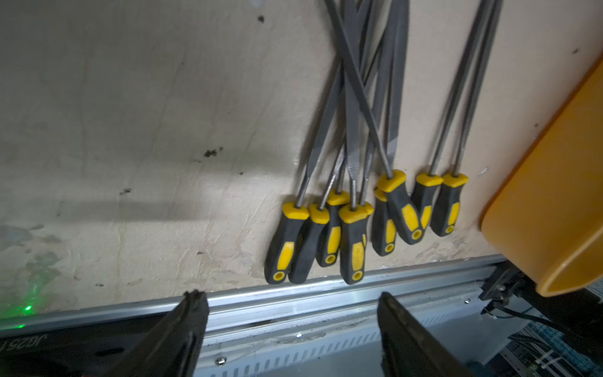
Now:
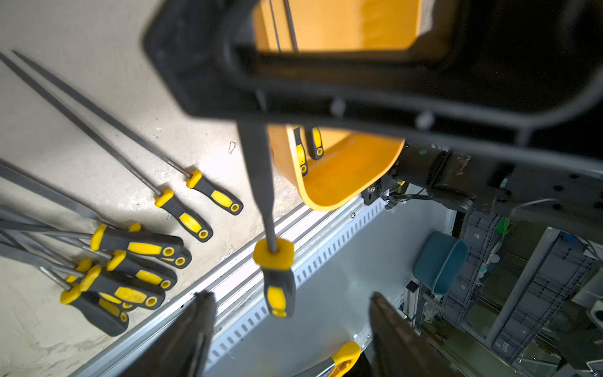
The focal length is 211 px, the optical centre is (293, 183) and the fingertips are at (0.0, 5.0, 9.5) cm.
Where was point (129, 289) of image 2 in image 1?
[361, 250]
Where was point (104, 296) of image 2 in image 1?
[331, 236]
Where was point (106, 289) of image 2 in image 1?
[355, 234]
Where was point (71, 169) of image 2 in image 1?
[417, 100]
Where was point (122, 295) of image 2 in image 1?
[354, 250]
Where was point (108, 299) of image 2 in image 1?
[332, 241]
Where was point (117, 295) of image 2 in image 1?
[352, 246]
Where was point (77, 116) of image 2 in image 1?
[467, 64]
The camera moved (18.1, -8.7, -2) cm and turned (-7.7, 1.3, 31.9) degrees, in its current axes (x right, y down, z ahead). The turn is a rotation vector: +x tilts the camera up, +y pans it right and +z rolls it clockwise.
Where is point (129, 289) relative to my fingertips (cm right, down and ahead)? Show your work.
Same point in image 1: (361, 250)
Lens distortion: small
With the camera's turn undone = (361, 250) rotated by (7.7, -1.3, -31.9) degrees = (371, 178)
Shift in x = 371 - 129 = 242 px
Pixels from centre = 371 - 293 = 78 px
Depth = (focal length × move right - pixels from centre × move ahead) / shift = (211 × 18.1 - 78 × (-2)) / 242 = (3819.1 - (-156)) / 242 = 3975.1 / 242 = 16.4 cm
Right of the camera ≈ -12.7 cm
Down from the camera ≈ 7.7 cm
From the fingertips = (right, down, depth) - fingertips = (-12.7, 7.7, 16.4) - (0.0, 5.0, 9.5) = (-12.7, 2.7, 6.9) cm
If I closed now, would that point be between the fingertips? no
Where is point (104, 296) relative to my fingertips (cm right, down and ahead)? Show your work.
Same point in image 1: (331, 236)
Lens distortion: small
With the camera's turn undone = (331, 236) rotated by (7.7, -1.3, -31.9) degrees = (340, 182)
Shift in x = 340 - 104 = 236 px
Pixels from centre = 340 - 293 = 47 px
Depth = (focal length × move right - pixels from centre × move ahead) / shift = (211 × 18.1 - 47 × (-2)) / 236 = (3819.1 - (-94)) / 236 = 3913.1 / 236 = 16.6 cm
Right of the camera ≈ -14.8 cm
Down from the camera ≈ 8.4 cm
From the fingertips = (right, down, depth) - fingertips = (-14.8, 8.4, 16.6) - (0.0, 5.0, 9.5) = (-14.8, 3.4, 7.1) cm
If I closed now, would that point be between the fingertips? no
